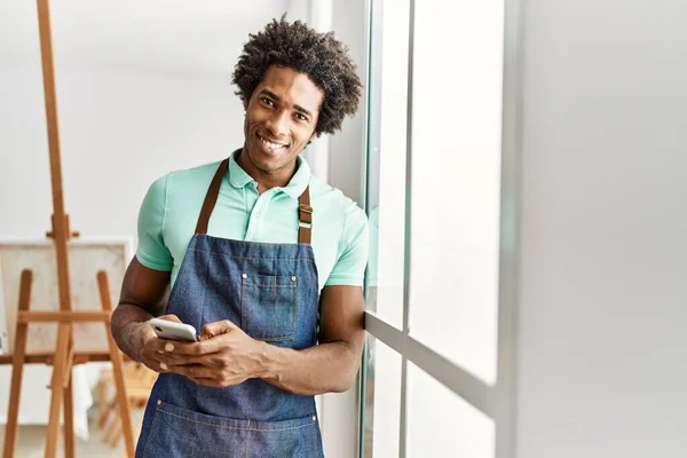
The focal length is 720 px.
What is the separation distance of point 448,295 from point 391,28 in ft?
2.24

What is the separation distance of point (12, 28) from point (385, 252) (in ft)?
10.7

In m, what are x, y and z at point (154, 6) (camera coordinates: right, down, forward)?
(-0.89, -1.05, 3.39)

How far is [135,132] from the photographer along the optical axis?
209 inches

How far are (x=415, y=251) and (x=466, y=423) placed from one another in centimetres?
37

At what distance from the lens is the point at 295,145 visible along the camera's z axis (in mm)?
1371

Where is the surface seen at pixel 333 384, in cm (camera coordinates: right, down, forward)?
(-2, 29, 133)

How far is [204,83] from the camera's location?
17.0 ft

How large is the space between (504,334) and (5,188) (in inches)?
198

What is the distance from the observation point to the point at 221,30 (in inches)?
150

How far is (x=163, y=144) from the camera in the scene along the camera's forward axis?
5.33 m

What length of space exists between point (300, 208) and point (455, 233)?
17.3 inches

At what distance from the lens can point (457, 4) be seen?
41.3 inches

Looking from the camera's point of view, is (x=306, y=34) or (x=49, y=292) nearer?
(x=306, y=34)

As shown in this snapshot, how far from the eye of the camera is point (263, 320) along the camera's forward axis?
1.34 m

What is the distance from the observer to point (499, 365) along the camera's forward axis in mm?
736

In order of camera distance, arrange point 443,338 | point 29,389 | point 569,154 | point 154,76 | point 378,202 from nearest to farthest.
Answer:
point 569,154 < point 443,338 < point 378,202 < point 29,389 < point 154,76

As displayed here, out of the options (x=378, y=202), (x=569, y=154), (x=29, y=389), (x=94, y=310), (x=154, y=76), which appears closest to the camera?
(x=569, y=154)

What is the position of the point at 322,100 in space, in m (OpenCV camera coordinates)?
(-0.04, -0.25, 1.42)

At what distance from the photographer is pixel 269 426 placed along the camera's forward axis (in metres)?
1.33

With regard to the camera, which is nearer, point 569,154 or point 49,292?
point 569,154

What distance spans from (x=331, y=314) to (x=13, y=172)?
4.58m

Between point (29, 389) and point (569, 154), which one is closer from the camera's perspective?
point (569, 154)
